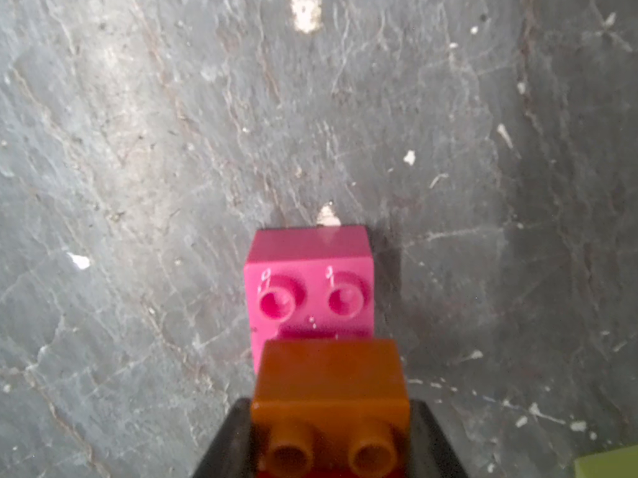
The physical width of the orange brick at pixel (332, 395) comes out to 30 mm.
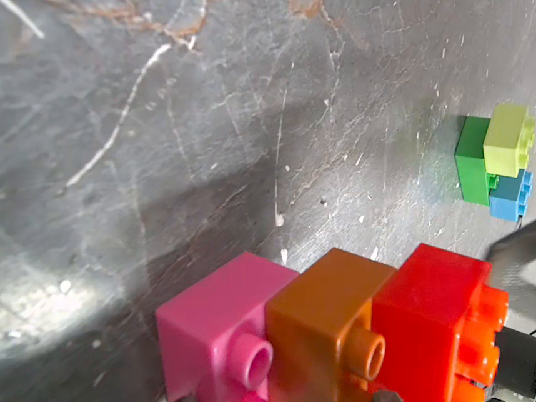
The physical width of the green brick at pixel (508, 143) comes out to 30 mm.
